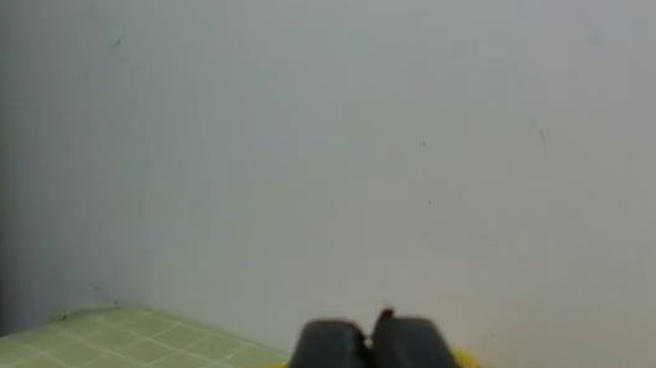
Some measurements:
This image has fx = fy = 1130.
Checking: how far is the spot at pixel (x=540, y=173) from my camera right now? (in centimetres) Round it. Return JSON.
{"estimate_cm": 78}
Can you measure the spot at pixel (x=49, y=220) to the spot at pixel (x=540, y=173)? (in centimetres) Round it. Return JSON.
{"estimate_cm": 65}
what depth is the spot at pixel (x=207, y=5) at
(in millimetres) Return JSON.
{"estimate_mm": 987}
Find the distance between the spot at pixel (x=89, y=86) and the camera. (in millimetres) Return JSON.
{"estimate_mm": 1140}
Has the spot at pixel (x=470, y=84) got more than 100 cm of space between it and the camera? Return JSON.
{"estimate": false}
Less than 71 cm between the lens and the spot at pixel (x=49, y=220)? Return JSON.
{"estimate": false}
